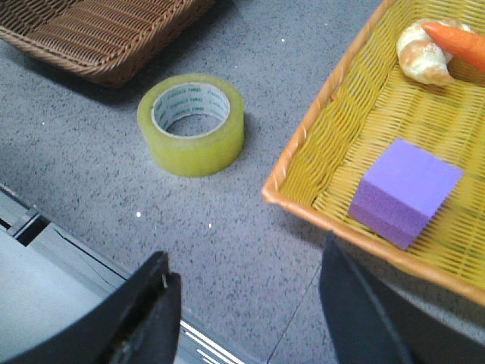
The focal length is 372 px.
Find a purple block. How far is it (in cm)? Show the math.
Pixel: (405, 190)
Edges: (374, 231), (429, 153)
Apparent span = √((429 − 374)² + (231 − 153)²) = 95 px
Actual span ≈ 8.1 cm
Depth = focal length × actual span / apparent span = 372 × 8.1 / 95 = 31.7 cm
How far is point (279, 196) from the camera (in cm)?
30.0
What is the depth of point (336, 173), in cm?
37.9
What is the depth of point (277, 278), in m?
0.331
